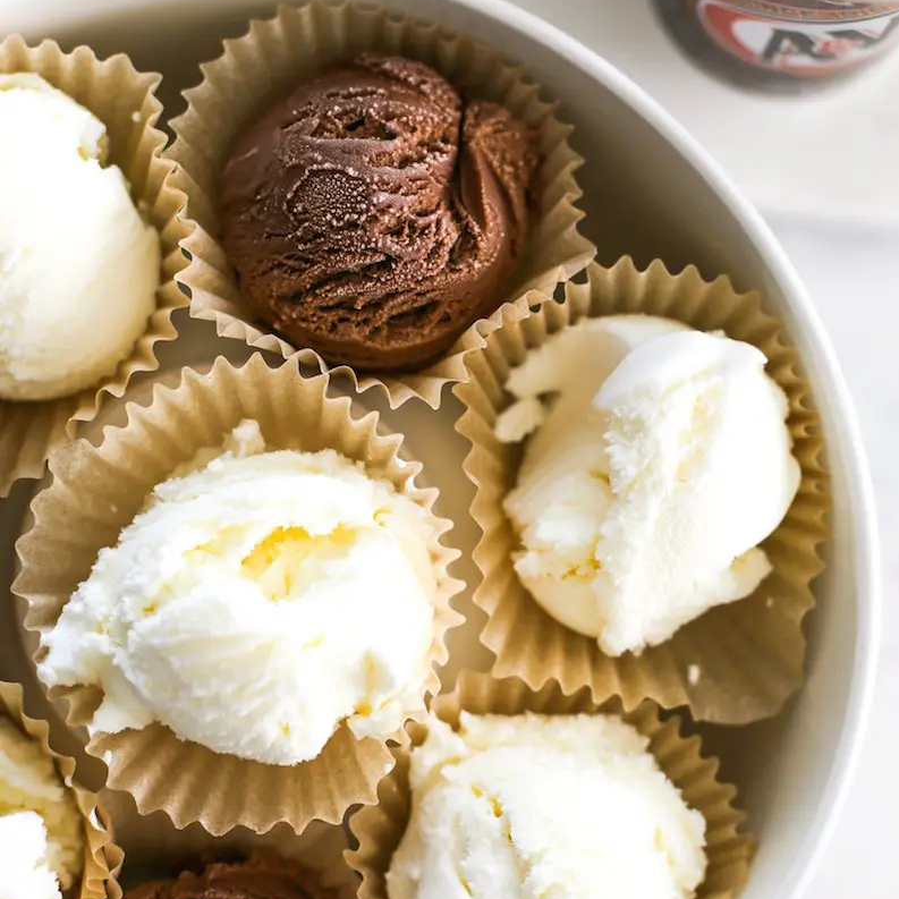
**Question:** how wide the scoop of vanilla ice cream seen at [256, 608] is?
**Answer:** 2.4 inches

**Question:** How wide is the scoop of chocolate ice cream seen at [376, 210], so I know how far to open the claw?
**Answer:** 2.1 inches

